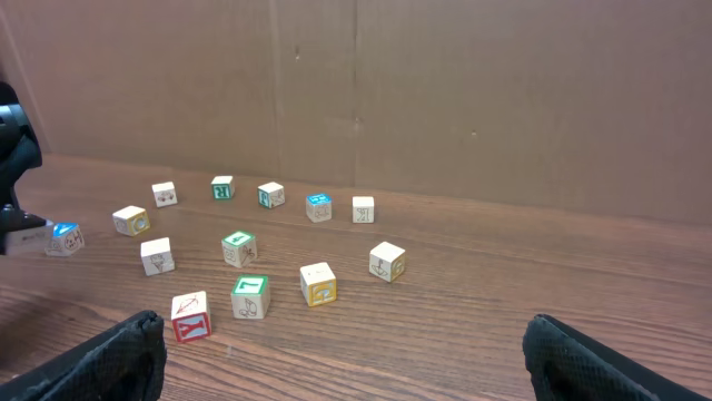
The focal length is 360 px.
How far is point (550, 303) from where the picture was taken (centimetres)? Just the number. 37.7
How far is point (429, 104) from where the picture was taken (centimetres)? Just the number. 56.0
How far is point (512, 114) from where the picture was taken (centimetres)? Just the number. 53.5
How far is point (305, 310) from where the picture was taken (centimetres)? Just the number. 36.6
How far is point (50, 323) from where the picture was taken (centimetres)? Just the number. 34.8
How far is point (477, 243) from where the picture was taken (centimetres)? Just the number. 48.4
